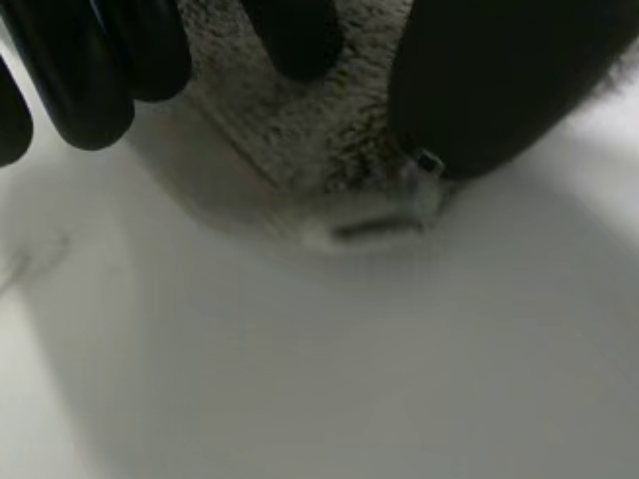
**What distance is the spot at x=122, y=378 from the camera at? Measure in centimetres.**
about 13.2 cm

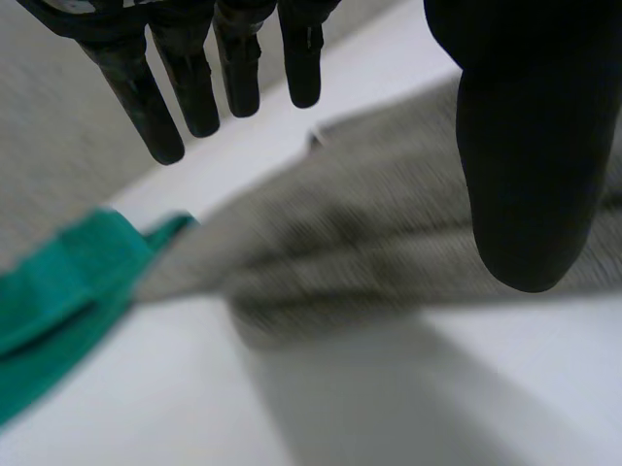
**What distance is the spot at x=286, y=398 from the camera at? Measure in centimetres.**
about 19.4 cm

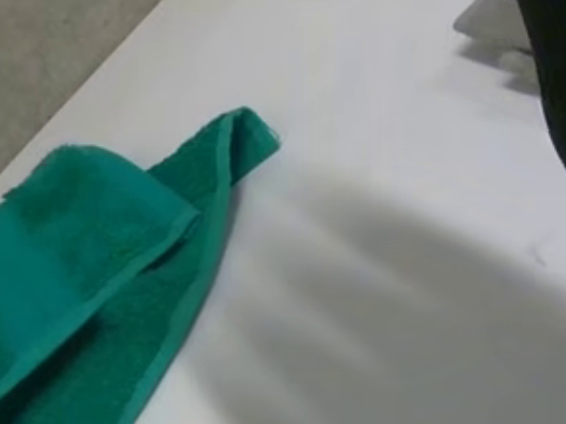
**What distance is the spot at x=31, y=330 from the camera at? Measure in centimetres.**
about 32.2 cm

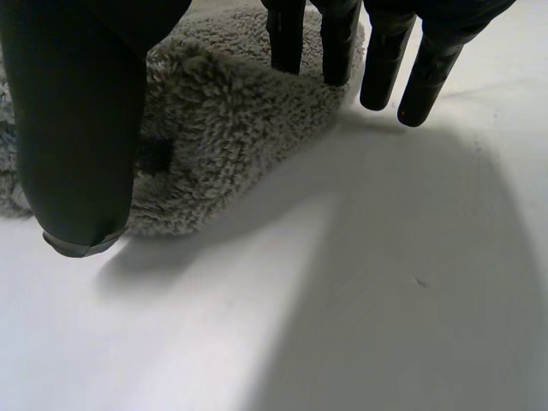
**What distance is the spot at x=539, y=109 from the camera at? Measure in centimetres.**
about 16.0 cm

